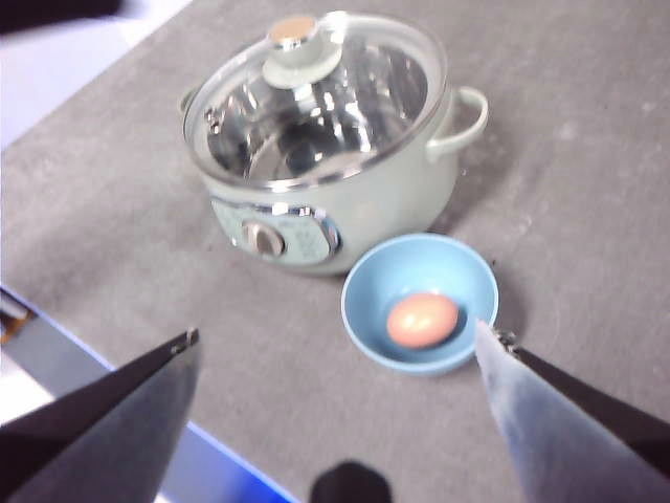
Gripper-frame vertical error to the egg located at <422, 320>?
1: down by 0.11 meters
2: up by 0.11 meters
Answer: 1
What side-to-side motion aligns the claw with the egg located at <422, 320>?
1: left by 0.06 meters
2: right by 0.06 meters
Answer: 2
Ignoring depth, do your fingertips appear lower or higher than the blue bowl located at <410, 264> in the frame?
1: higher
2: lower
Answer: 2
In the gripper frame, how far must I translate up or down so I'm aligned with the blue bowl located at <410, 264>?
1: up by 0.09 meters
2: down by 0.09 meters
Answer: 2
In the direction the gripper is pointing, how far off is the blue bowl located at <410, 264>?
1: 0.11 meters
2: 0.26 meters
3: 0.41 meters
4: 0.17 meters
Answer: 2
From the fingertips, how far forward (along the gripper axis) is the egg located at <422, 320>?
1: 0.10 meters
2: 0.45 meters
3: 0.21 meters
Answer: 3
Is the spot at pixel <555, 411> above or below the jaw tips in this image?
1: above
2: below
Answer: 2
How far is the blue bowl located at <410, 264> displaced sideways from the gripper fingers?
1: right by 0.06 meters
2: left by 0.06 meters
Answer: 1
